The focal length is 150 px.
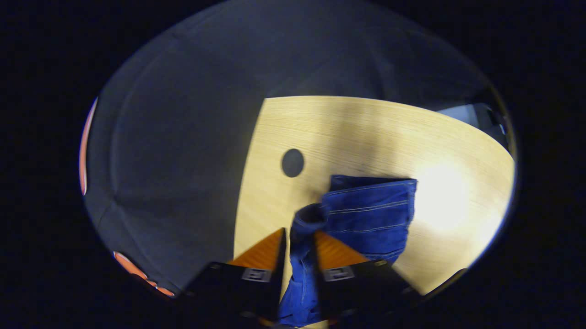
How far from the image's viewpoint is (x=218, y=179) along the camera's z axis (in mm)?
313

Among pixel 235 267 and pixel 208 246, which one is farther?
pixel 208 246

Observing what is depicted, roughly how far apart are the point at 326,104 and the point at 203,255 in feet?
1.79

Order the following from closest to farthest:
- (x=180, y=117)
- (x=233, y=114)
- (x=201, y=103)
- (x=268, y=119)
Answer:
(x=180, y=117) → (x=201, y=103) → (x=233, y=114) → (x=268, y=119)

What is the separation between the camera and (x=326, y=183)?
0.780 feet

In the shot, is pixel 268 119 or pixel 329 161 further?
pixel 268 119

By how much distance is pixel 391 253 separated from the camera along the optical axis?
13.2 cm

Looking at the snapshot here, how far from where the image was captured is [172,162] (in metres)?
0.20

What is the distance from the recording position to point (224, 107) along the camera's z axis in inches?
10.35

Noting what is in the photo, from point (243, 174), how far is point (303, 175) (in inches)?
7.73

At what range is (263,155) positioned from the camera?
343 mm

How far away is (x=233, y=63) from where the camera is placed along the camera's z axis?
0.22m

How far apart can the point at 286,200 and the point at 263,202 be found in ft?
0.24

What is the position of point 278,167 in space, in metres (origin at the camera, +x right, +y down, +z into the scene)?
(-0.033, -0.002, 0.308)

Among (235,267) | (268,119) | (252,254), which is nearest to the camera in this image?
(235,267)

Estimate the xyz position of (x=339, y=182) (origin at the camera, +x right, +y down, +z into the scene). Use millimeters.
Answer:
(70, 25, 219)

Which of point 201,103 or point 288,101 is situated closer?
point 201,103

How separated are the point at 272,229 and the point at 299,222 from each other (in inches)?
8.94

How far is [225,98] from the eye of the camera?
0.26 m

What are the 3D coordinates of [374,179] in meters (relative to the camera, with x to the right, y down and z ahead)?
(0.114, 0.018, 0.185)

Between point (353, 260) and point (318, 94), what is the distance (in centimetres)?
48.9

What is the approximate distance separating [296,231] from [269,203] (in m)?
0.21

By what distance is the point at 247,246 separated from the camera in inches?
14.91
